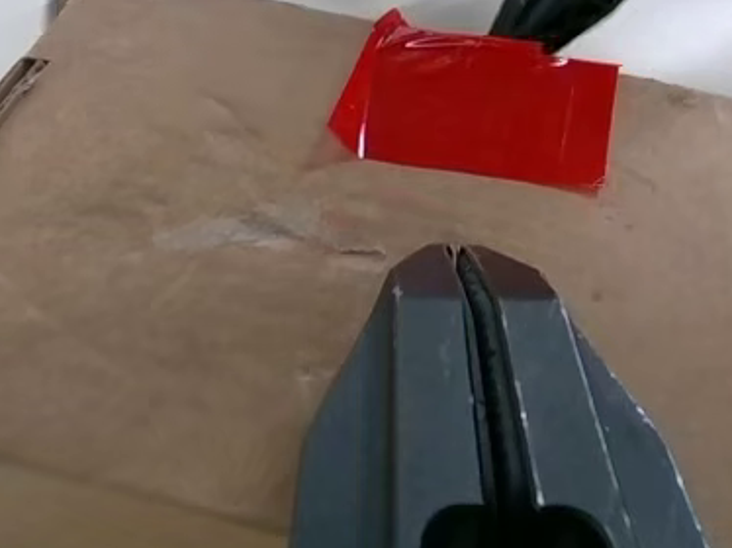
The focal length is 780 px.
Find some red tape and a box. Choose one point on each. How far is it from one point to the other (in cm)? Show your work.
Red tape: at (470, 104), depth ≈ 12.7 cm
Box: at (75, 361), depth ≈ 9.5 cm
Offset across the image ≈ 6.4 cm
Depth offset = 12.7 - 9.5 = 3.2 cm
Distance = √(offset across the image² + depth offset²) = √(6.4² + 3.2²) = 7.2 cm
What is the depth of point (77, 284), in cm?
10.3
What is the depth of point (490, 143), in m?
0.124
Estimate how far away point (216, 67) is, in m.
0.133
